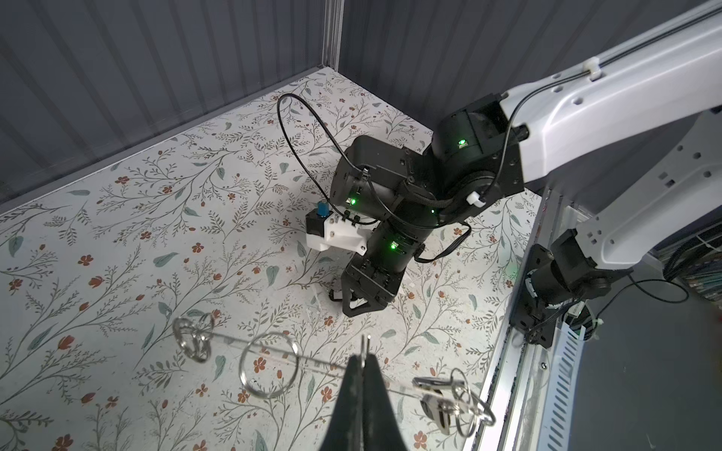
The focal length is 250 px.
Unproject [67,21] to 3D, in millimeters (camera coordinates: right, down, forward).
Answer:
(-417, -271, 359)

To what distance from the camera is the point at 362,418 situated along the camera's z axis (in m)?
0.07

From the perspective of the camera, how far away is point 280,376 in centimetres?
33.6

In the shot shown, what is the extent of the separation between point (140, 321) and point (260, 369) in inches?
6.81

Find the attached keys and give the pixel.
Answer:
(441, 406)

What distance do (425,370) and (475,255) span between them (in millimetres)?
234

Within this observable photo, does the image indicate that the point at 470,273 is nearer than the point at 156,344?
No

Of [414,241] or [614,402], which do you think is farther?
[614,402]

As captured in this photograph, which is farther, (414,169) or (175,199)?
(175,199)

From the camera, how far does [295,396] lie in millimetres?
327

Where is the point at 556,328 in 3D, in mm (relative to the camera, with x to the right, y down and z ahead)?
(345, 170, 446)

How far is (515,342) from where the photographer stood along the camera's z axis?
0.42 meters

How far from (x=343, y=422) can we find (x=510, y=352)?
45.0cm

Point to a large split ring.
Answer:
(269, 395)

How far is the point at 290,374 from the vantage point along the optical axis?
1.112ft

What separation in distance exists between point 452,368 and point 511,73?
0.59 meters

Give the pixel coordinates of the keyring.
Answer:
(296, 365)

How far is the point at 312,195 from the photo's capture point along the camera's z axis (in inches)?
19.95

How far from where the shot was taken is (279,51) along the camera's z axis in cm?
67.0

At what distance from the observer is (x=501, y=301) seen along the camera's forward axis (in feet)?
1.50
